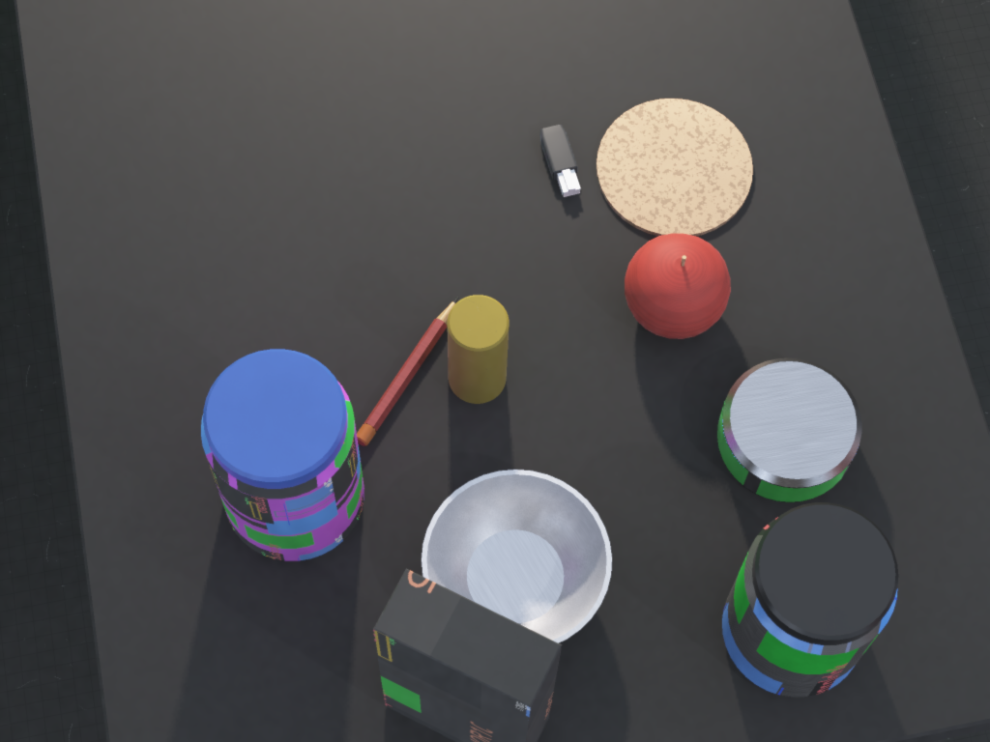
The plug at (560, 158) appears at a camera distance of 1258 mm.
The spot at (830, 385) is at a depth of 1172 mm.
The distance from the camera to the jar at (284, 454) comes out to 1038 mm.
